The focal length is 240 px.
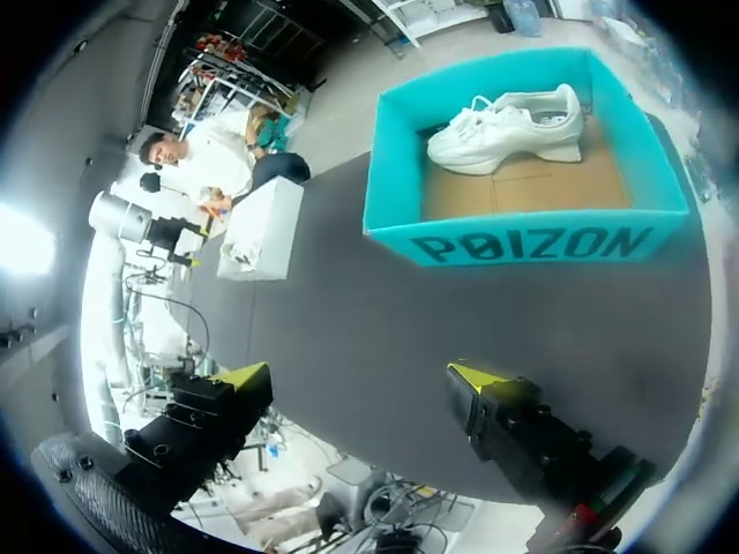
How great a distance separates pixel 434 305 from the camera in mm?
387

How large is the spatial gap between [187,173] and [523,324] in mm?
1803

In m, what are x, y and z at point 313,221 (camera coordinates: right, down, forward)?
(-0.131, -0.161, 0.645)

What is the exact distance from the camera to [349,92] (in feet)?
6.953

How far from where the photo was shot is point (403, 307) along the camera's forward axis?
424mm

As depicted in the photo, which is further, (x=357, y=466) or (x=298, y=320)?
(x=357, y=466)

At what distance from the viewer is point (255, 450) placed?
1941mm

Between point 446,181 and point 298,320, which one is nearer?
point 446,181

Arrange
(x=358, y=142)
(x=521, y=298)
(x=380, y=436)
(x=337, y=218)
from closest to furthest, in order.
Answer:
(x=521, y=298) < (x=380, y=436) < (x=337, y=218) < (x=358, y=142)

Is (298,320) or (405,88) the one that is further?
(298,320)

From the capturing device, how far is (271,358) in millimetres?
656

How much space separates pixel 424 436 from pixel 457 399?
1.098ft

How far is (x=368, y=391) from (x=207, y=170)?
1555 mm

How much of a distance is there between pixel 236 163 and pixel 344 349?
136.9 cm

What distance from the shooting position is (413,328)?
403 mm

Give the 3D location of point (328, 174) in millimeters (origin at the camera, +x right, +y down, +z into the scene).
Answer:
(-94, -301, 649)

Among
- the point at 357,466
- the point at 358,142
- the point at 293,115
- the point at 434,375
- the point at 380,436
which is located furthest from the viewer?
the point at 293,115

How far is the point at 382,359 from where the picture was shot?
16.90 inches

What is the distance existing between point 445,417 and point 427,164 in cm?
46.0

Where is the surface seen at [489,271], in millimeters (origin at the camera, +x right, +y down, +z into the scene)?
(195, -13, 337)

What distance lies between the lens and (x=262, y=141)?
2604mm

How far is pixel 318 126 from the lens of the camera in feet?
7.675

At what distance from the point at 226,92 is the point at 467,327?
384.1 cm
